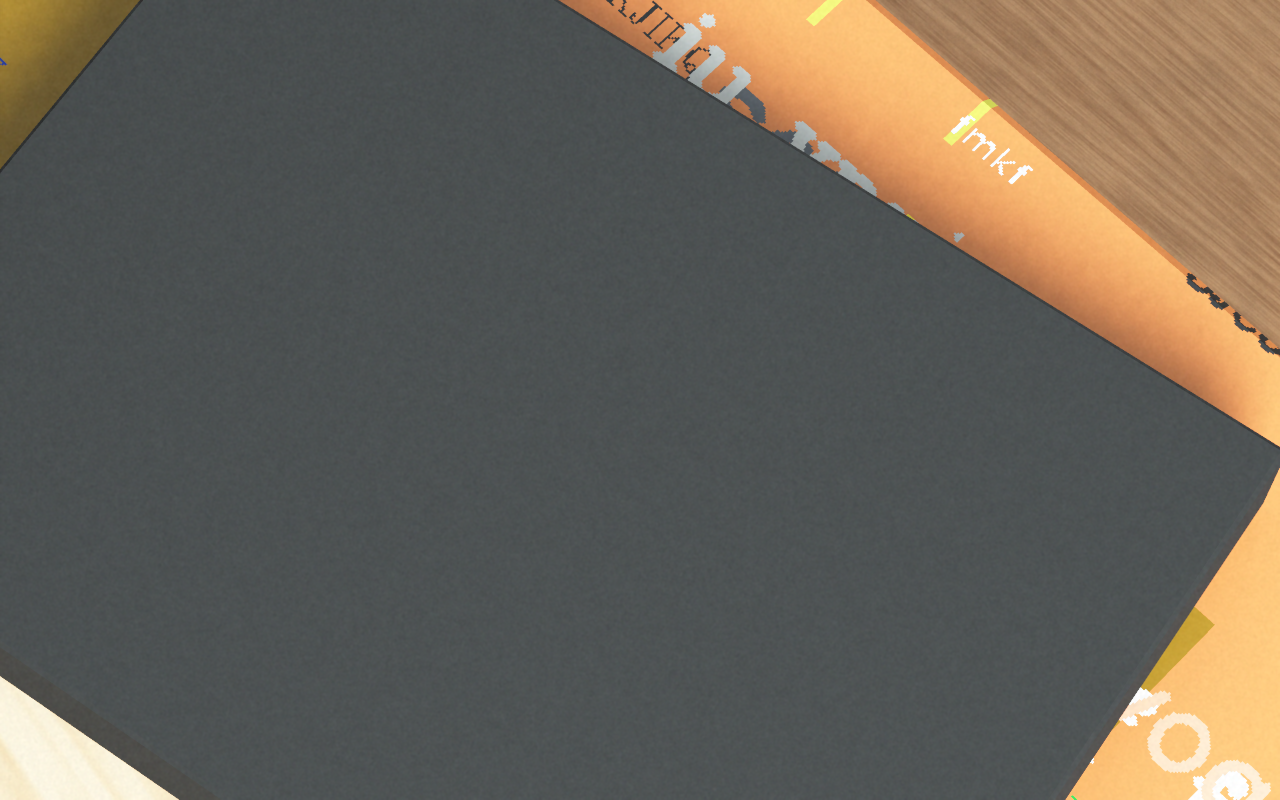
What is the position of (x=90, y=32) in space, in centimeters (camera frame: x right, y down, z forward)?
(-9.5, -6.3, 64.3)

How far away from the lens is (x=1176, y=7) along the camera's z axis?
56.94 inches

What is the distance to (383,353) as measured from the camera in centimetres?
59.2

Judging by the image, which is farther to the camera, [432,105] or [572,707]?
[432,105]

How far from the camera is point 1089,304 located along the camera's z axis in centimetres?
62.5

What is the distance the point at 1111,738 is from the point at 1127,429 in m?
0.051

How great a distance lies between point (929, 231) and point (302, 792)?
0.135m

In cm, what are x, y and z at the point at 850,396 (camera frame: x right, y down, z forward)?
(3.3, -0.1, 58.9)

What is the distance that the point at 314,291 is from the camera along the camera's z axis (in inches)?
23.46

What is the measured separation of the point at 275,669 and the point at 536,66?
0.362 feet

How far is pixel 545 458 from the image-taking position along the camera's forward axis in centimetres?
58.6

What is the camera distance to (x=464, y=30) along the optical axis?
61.3 cm

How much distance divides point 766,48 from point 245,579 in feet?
0.450

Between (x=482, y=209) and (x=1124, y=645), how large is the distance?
0.124 metres

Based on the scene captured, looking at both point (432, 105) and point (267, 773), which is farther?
point (432, 105)

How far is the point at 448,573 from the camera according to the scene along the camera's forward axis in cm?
57.9

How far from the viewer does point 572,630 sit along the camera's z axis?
575 millimetres

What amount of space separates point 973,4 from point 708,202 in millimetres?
862

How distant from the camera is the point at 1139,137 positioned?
142.6cm

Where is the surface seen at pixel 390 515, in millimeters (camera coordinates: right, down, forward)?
(-39, 18, 582)
